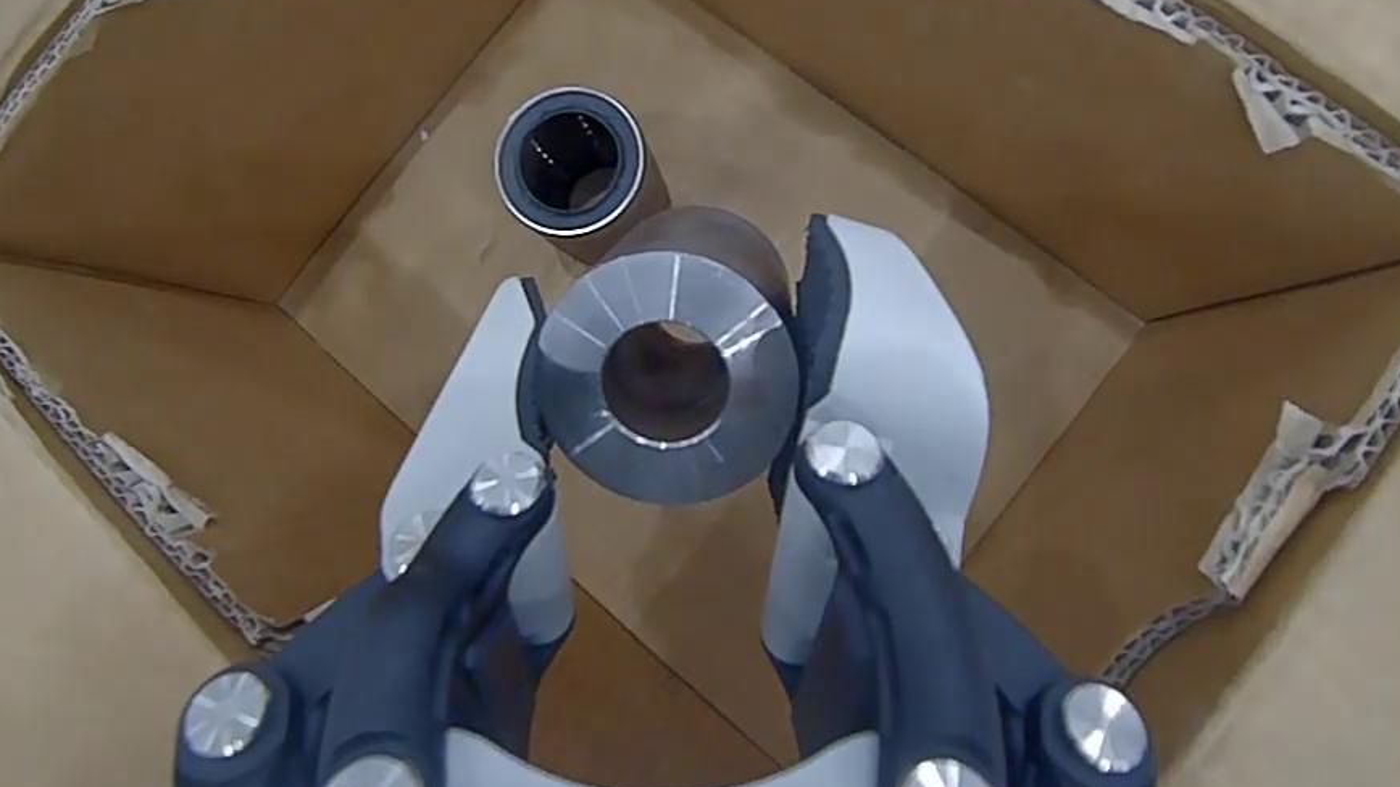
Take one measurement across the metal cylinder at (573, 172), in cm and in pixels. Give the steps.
True size ≈ 5.0 cm
Opposite edges: (516, 218), (635, 124)
Size in pixels = sqrt((635 - 516)^2 + (218 - 124)^2) = 152 px
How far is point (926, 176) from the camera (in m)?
0.308
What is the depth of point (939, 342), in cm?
9.3
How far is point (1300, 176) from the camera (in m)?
0.164
